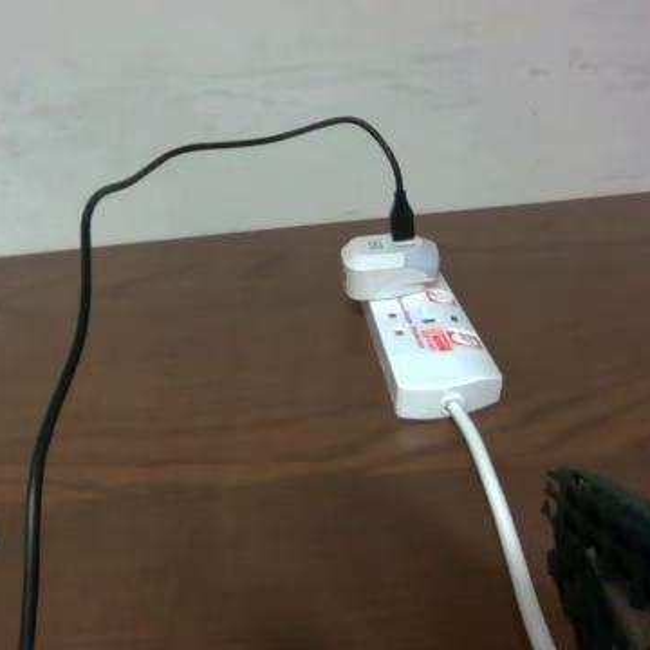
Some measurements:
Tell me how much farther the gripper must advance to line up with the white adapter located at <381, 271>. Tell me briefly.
32.0 cm ahead.
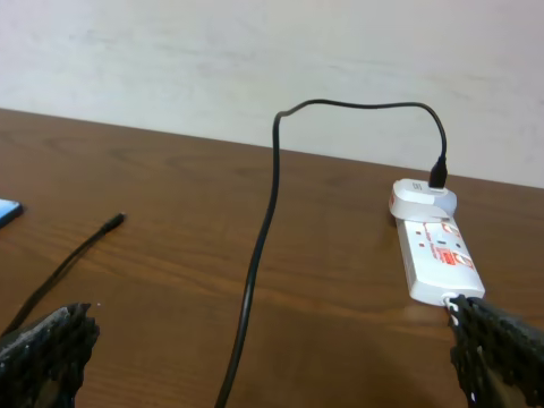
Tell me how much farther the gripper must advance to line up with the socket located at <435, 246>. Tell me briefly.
25.1 cm ahead.
